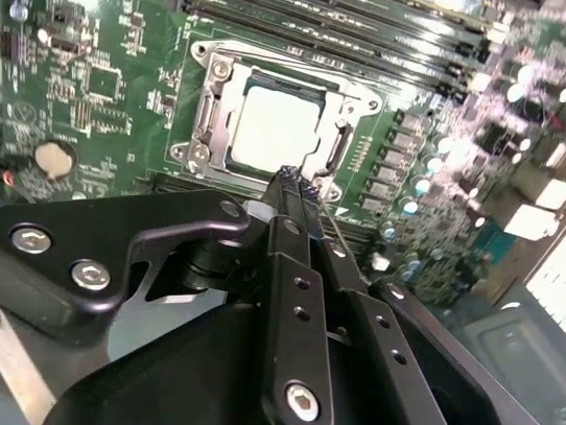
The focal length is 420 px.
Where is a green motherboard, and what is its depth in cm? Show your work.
Position in the image: (413, 95)
Endpoints: (5, 141), (561, 141)
Apparent span = 561 - 5 = 556 px
True span ≈ 30.3 cm
Depth = focal length × true span / apparent span = 420 × 30.3 / 556 = 22.9 cm
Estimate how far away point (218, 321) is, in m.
0.081
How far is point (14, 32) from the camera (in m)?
0.201
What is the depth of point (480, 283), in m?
0.253
